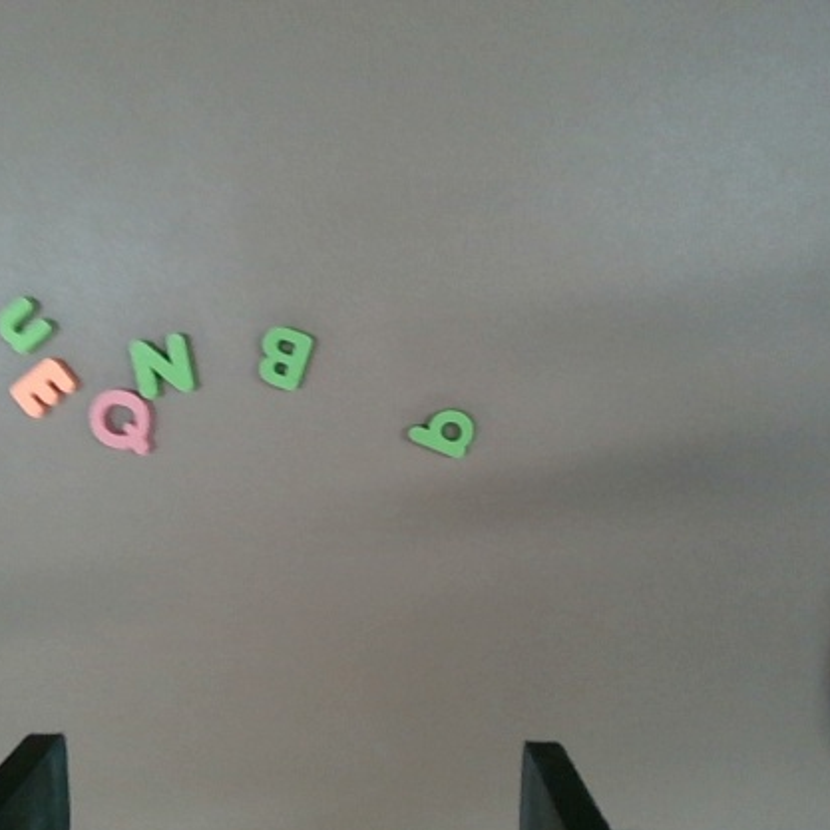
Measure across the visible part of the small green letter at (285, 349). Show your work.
Physical size ≈ 3.3 cm
Edges: (275, 387), (292, 328)
Apparent size = √((292 - 275)² + (387 - 328)²) = 61 px
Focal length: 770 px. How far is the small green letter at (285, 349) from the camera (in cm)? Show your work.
Distance from the camera = focal length · physical size / apparent size = 770 · 3.3 / 61 = 41.7 cm
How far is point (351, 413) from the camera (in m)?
0.43
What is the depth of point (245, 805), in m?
0.49
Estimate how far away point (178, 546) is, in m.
0.45
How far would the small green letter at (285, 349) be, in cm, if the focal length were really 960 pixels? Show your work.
Distance from the camera = focal length · physical size / apparent size = 960 · 3.3 / 61 = 51.9 cm
